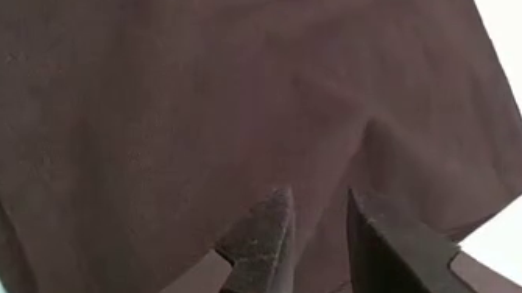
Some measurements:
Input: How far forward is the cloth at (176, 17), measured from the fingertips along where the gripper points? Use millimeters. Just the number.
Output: 82
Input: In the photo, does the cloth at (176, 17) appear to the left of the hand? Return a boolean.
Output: True
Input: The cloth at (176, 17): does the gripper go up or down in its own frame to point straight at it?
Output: up
